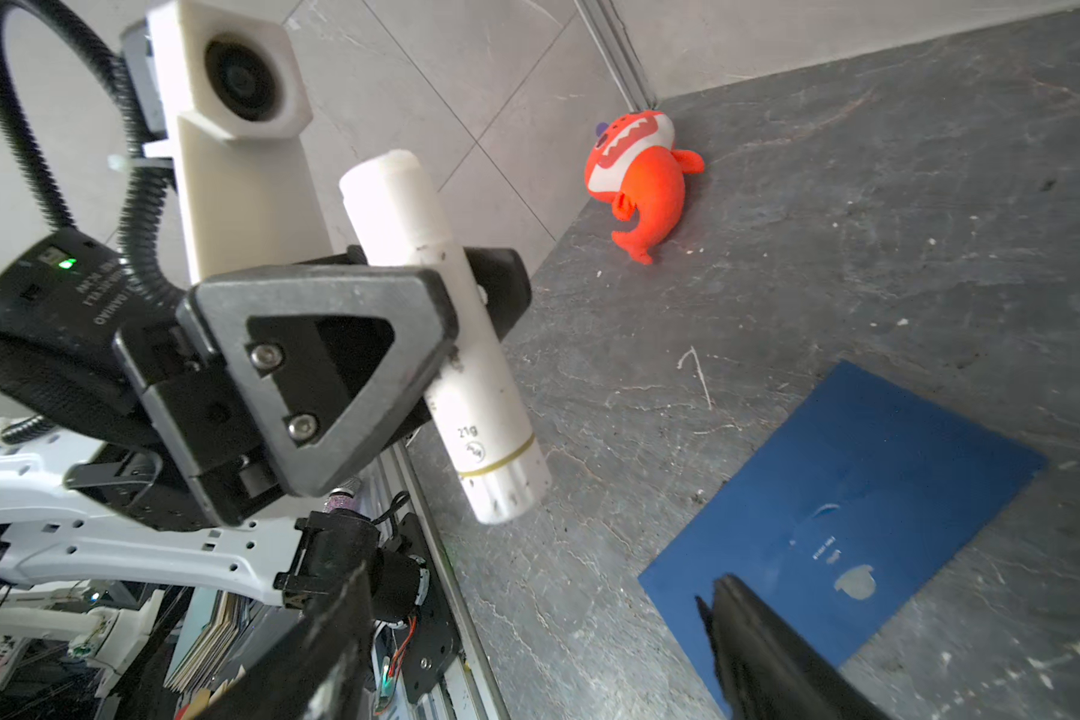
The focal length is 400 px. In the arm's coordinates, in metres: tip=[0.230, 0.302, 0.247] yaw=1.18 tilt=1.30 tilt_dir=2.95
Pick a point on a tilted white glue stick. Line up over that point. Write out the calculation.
Tilted white glue stick: at (490, 449)
Spot straight below the gripper: (782, 698)
Gap right in the picture ≈ -0.003 m
Gap up in the picture ≈ 0.029 m
Picture right, in the arm's axes = (cos(yaw), sin(yaw)) = (cos(1.18), sin(1.18)) = (0.381, 0.925)
Picture up, in the arm's axes = (-sin(yaw), cos(yaw)) = (-0.925, 0.381)
Move = gap right · picture right + gap up · picture up = -0.003 · (0.381, 0.925) + 0.029 · (-0.925, 0.381) = (-0.028, 0.008) m
New position = tip + move = (0.230, 0.302) + (-0.028, 0.008) = (0.202, 0.310) m
Length of the move = √((-0.028)² + 0.008²) = 0.029 m
Lined up to begin with (within 0.02 m)? 0.029 ≥ 0.02, so no
